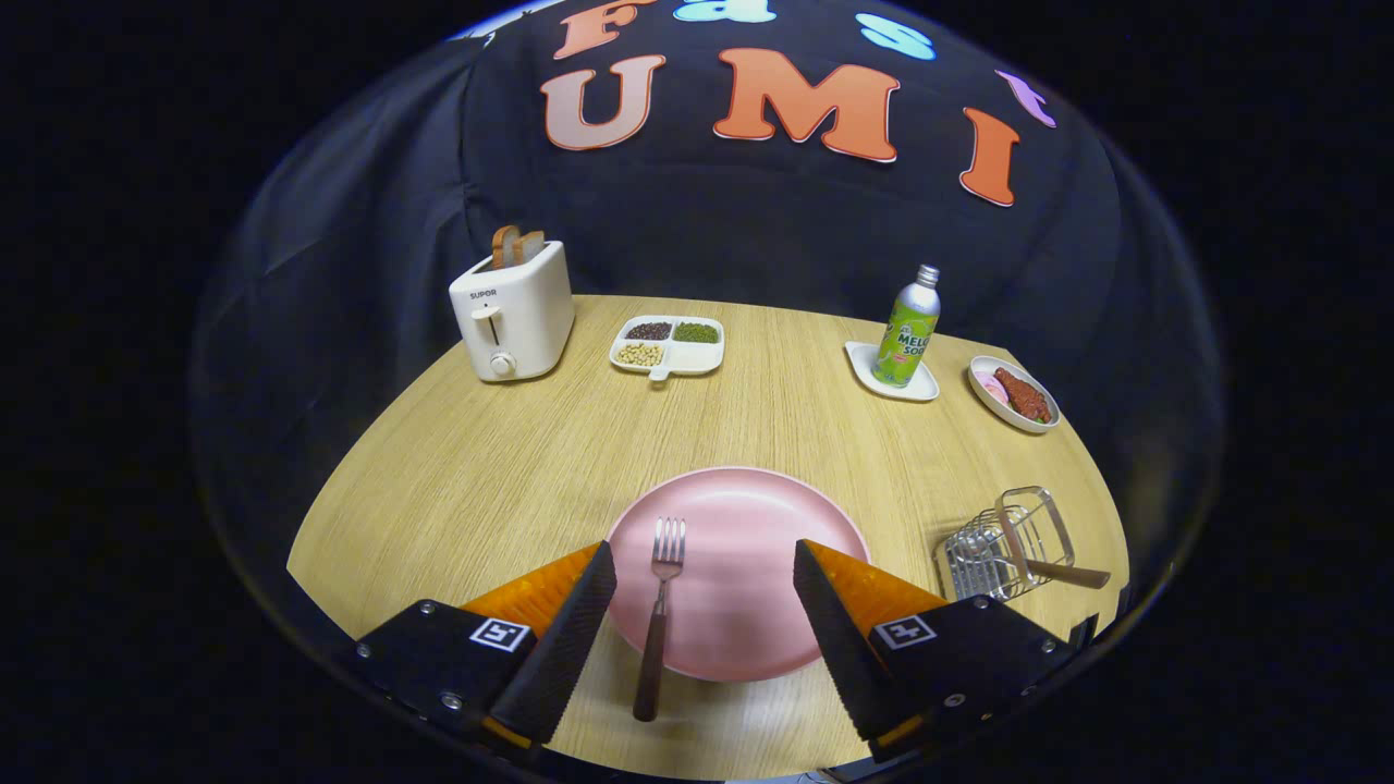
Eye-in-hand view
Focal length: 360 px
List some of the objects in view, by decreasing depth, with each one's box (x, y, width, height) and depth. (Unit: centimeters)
white divided plate: [609, 315, 116, 66], 46.3 cm
white divided plate: [845, 342, 95, 59], 45.3 cm
bread slice: [513, 231, 32, 34], 38.0 cm
bread slice: [490, 224, 29, 46], 38.0 cm
green bottle: [871, 265, 69, 123], 37.5 cm
white toaster: [449, 241, 126, 141], 37.0 cm
fork with wooden handle: [633, 517, 52, 205], 25.8 cm
pink plate: [609, 467, 259, 215], 21.6 cm

